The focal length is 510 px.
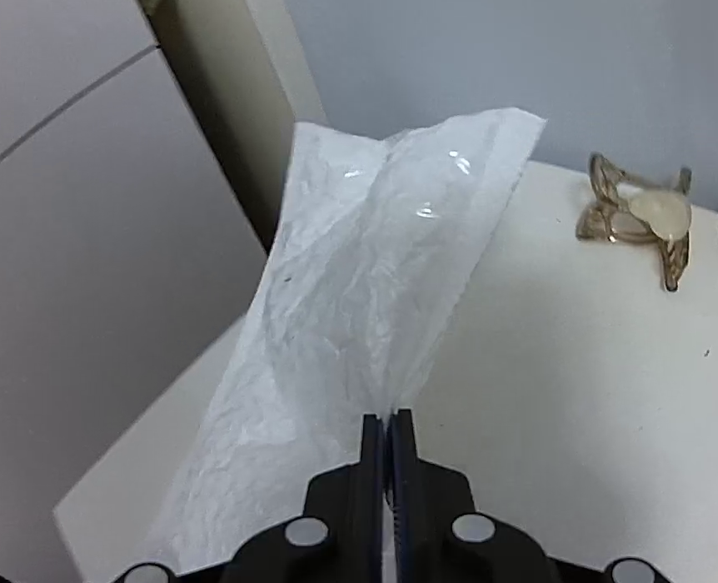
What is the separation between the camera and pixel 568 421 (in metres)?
0.167

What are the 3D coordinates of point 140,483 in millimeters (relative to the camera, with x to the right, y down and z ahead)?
(-97, 83, 203)

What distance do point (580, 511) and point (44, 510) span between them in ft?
1.340

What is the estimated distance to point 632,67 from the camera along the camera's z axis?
20.1 cm

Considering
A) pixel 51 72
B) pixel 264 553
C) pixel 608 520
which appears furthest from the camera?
pixel 51 72

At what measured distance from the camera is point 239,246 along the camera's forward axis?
0.419m

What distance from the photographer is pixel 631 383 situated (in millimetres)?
167

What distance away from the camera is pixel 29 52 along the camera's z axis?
0.813ft

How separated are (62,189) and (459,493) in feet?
1.041

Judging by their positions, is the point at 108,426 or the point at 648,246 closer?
the point at 648,246

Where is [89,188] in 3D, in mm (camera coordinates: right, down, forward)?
(-182, -71, 312)

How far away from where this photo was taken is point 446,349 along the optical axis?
20.6cm

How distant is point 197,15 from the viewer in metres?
0.341

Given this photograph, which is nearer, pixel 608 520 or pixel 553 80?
pixel 608 520

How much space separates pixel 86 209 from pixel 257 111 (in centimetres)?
15.4

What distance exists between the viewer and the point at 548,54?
0.749ft

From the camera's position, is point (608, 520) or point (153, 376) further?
point (153, 376)

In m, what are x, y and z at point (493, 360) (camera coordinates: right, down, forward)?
(0.052, 0.026, 0.194)

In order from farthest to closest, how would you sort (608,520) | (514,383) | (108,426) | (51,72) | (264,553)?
(108,426)
(51,72)
(514,383)
(608,520)
(264,553)

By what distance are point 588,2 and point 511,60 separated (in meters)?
0.059

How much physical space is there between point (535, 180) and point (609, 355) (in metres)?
0.117

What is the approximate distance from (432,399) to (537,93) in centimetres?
17.1

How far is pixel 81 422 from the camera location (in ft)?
1.174
